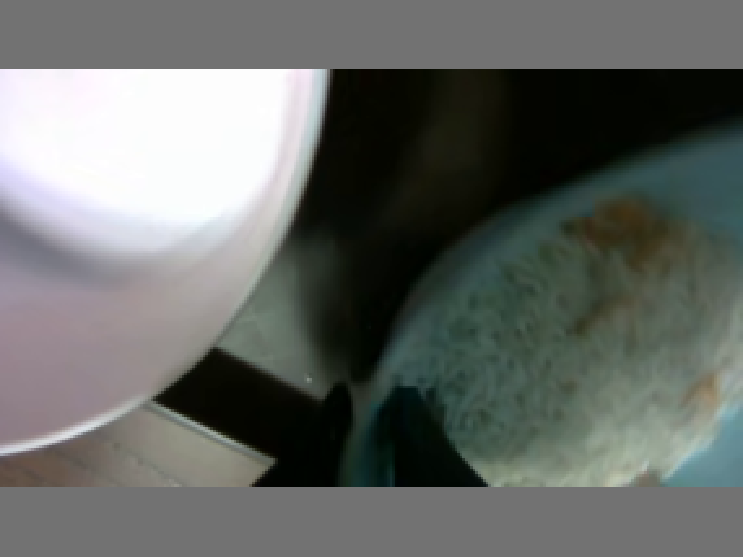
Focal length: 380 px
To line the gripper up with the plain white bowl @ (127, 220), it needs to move 2.2 inches to the left.
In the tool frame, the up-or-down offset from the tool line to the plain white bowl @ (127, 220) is 1.8 inches up.
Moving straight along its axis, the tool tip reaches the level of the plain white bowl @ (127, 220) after 0.5 inches.
